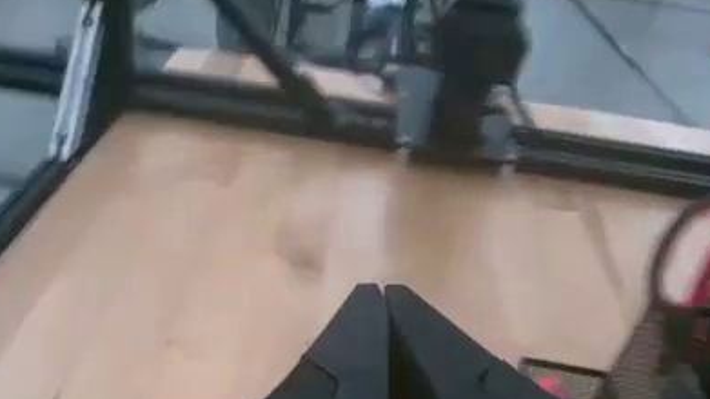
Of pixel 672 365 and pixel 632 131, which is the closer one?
pixel 672 365

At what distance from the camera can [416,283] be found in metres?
0.459

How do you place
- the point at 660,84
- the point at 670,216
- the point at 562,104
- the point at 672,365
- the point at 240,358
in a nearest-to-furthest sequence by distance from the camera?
the point at 672,365 < the point at 240,358 < the point at 670,216 < the point at 562,104 < the point at 660,84

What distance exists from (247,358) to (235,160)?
243 mm

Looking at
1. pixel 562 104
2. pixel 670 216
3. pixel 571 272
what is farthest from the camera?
pixel 562 104

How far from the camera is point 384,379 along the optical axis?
0.233 feet

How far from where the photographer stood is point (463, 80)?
1.906 ft

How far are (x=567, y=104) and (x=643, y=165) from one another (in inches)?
89.64

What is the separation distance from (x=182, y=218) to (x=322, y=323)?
0.156m

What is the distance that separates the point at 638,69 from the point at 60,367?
138.30 inches

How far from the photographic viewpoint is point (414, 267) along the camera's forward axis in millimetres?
476

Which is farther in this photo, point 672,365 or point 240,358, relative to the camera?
point 240,358

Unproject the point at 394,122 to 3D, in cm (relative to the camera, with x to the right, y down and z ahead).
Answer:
(4.1, -8.1, 63.1)

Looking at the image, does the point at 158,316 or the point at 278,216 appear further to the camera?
the point at 278,216

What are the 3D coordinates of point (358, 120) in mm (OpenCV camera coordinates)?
(3, -81, 618)

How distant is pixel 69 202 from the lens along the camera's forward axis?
1.563 ft

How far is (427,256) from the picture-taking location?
19.27 inches

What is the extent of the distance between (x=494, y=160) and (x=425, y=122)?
0.271ft

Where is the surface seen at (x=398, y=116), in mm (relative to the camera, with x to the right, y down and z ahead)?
(45, -87, 633)

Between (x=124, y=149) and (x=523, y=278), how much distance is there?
0.380 metres

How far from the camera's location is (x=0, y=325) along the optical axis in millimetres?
363

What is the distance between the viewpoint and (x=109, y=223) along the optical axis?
0.460 meters

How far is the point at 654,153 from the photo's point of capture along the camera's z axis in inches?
26.35
